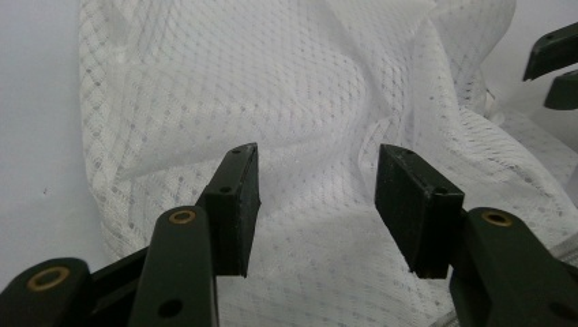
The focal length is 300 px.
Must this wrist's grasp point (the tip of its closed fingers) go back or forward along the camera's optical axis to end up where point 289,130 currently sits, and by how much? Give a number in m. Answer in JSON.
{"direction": "forward", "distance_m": 0.036}

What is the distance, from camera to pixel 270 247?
0.373 ft

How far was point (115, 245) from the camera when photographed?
3.80 inches

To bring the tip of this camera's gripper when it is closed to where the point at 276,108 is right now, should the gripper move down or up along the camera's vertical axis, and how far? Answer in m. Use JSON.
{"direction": "up", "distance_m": 0.030}

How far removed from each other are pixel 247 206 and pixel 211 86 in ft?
0.27

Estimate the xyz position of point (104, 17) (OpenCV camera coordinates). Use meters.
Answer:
(-0.088, -0.070, 0.140)

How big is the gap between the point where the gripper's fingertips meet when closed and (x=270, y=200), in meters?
0.03

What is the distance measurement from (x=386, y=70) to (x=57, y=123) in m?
0.17

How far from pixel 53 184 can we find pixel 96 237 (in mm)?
28

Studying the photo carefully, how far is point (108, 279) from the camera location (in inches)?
2.44

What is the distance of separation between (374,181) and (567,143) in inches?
8.17

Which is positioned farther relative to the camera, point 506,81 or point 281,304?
point 506,81

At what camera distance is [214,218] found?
0.241 feet

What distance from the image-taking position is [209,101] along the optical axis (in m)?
0.14

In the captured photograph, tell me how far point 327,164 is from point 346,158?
0.01m

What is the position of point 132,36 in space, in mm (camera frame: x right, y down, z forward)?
(-76, -62, 142)

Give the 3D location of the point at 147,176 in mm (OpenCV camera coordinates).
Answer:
(-51, 5, 106)

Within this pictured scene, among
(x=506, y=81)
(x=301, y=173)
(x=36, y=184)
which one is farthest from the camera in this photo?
(x=506, y=81)

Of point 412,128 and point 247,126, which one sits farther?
point 412,128

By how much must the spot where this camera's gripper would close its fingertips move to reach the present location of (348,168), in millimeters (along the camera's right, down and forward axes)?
(21, 0, 44)

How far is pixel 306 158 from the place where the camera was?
0.481ft

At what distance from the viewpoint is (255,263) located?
10.9cm

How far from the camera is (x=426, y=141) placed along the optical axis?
0.527 feet

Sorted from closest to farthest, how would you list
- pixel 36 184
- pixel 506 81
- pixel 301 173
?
pixel 36 184, pixel 301 173, pixel 506 81

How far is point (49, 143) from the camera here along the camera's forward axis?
115 mm

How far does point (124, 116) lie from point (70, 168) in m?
0.03

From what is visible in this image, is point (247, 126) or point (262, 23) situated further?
point (262, 23)
